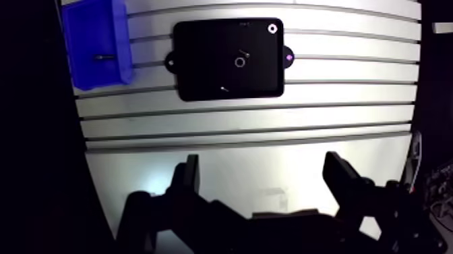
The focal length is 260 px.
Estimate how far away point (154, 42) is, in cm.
46.3
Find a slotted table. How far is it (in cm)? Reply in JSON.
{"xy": [269, 121], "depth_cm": 52.1}
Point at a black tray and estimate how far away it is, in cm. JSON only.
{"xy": [201, 48], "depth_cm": 46.2}
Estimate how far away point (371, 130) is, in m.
0.528
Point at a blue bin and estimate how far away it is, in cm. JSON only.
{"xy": [91, 34], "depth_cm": 44.8}
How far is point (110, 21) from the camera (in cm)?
44.2
